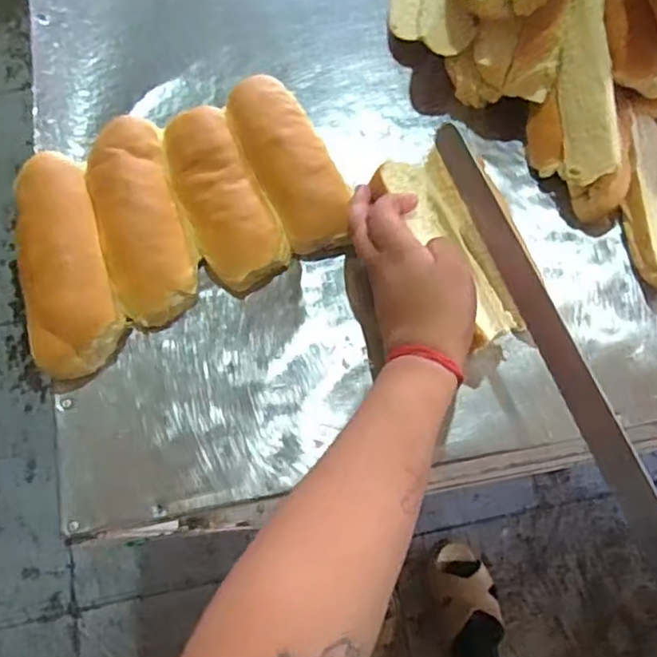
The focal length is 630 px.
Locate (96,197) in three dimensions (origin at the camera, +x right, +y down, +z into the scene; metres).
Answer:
(-0.166, -0.094, 0.461)

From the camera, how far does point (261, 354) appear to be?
44.8cm

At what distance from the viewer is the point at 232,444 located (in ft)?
1.415

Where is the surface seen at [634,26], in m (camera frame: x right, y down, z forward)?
(0.213, -0.210, 0.426)

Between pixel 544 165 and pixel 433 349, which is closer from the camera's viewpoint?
pixel 433 349

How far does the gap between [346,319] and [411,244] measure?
0.308 ft

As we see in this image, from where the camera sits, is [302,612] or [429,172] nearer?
[302,612]

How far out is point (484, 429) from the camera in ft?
1.380

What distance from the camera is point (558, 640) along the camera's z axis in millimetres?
1141

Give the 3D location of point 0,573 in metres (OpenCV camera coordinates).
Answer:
(-0.616, 0.461, 1.232)

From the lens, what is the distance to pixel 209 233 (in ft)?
1.507

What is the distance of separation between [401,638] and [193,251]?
924mm

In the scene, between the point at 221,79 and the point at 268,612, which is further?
the point at 221,79

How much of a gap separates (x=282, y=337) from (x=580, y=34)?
0.996 ft

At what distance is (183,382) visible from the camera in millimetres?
449

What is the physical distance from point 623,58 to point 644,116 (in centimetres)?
5.5

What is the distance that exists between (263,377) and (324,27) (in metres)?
0.308

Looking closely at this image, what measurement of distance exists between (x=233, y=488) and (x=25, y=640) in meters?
1.019

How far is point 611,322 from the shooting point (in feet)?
1.448

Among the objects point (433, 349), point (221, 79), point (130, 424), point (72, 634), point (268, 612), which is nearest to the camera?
point (268, 612)

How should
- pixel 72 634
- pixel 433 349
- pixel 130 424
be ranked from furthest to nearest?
pixel 72 634 → pixel 130 424 → pixel 433 349

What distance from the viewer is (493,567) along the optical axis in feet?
3.829

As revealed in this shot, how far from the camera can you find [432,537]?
1.160 m
